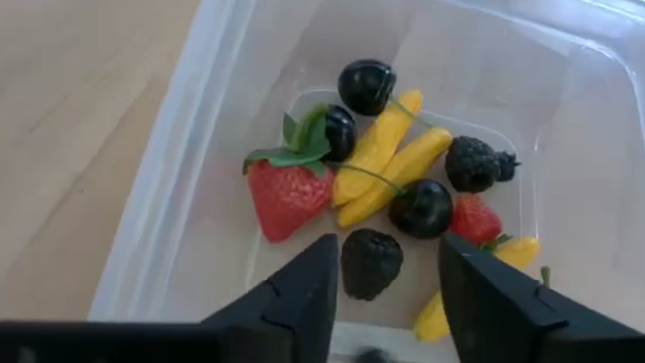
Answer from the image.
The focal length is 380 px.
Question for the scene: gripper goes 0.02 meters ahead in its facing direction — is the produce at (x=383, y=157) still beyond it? Yes.
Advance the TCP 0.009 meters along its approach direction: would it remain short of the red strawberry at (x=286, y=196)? Yes.
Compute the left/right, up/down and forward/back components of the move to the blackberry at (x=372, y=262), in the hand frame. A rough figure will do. Left 0.00 meters, down 0.02 meters and forward 0.02 meters.
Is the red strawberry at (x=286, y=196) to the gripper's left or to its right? Left.
